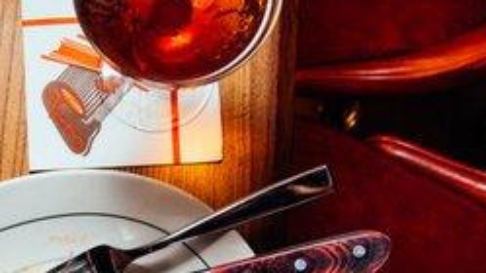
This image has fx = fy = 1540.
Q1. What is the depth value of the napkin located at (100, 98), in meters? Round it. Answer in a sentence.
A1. The napkin located at (100, 98) appears at a camera distance of 0.95 meters.

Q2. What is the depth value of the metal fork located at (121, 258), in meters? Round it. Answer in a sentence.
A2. The metal fork located at (121, 258) appears at a camera distance of 0.94 meters.

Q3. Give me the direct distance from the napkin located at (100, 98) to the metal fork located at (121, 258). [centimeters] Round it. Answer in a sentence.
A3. Measured point to point, the napkin located at (100, 98) and the metal fork located at (121, 258) are 10 centimeters apart.

